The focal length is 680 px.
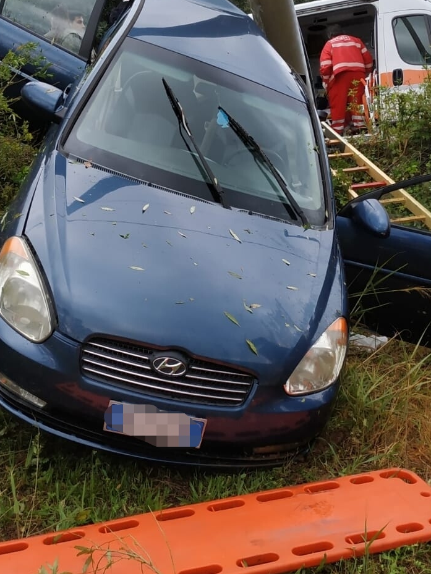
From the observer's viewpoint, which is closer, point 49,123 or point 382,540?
point 382,540

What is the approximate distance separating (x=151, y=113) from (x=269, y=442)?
1.73m

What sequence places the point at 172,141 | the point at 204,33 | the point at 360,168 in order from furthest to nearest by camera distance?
the point at 360,168
the point at 204,33
the point at 172,141

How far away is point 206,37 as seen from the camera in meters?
3.95

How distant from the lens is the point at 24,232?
2.75 metres

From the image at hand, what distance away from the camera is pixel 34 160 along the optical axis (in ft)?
11.3

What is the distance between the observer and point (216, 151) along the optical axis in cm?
335

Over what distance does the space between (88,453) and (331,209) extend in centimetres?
168

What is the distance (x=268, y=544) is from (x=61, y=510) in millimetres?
740

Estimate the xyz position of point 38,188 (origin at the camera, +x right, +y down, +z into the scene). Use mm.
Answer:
(-786, -437, 3003)

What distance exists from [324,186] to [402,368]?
3.56 ft

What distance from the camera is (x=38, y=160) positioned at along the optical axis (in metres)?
3.33

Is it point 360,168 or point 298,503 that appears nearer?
point 298,503

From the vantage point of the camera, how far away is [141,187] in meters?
3.06

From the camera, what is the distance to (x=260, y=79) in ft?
12.6

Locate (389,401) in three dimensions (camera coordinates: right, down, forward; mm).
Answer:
(859, 563, 3441)

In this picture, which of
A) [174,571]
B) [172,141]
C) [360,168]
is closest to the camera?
[174,571]

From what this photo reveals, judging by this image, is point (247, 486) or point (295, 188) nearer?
point (247, 486)

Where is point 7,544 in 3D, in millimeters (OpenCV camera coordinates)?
(-692, 848, 2353)

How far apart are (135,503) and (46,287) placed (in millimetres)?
872

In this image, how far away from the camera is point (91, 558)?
224 centimetres

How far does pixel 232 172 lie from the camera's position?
3.31m

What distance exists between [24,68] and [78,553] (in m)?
4.29
